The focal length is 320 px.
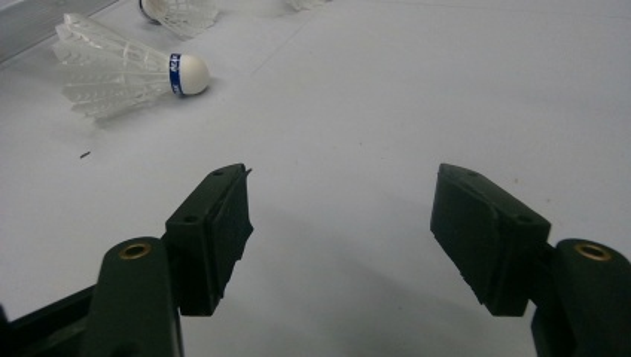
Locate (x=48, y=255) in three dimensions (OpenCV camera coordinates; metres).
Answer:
(-0.123, 0.035, 0.149)

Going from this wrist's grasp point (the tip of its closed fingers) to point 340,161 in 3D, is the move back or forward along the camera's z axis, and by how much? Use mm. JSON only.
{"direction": "forward", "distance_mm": 52}

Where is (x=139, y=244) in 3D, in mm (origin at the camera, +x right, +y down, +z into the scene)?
(-38, 14, 70)

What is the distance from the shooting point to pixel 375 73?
0.21 m

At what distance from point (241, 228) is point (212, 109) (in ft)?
0.44

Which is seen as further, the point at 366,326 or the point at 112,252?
the point at 366,326

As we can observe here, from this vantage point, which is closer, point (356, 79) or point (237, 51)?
point (356, 79)

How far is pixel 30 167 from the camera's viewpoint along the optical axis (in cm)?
19.2

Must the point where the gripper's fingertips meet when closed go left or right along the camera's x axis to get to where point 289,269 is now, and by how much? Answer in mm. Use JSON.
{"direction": "left", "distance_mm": 19}

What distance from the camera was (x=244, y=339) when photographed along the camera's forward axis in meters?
0.11

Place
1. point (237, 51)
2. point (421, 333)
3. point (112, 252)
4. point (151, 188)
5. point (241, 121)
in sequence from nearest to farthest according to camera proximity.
point (112, 252) → point (421, 333) → point (151, 188) → point (241, 121) → point (237, 51)

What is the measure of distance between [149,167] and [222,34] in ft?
0.50

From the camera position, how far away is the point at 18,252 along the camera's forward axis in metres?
0.15

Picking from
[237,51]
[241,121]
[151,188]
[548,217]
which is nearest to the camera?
[548,217]

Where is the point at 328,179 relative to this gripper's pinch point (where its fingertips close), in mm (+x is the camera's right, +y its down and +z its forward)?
(-2, -8, 46)

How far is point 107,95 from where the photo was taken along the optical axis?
194mm

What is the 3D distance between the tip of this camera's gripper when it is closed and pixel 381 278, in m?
0.04

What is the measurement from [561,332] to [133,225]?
163 millimetres

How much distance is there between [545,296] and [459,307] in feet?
0.17

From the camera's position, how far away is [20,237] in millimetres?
158

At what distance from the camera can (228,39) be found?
26.9cm

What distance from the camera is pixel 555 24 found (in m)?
0.23

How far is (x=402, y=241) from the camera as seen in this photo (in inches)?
5.19

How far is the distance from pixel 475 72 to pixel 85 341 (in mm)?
224

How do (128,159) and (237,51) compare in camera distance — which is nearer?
(128,159)

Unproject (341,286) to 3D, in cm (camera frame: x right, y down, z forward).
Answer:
(1.0, 4.1, 12.2)

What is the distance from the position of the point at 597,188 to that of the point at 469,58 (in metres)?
0.11
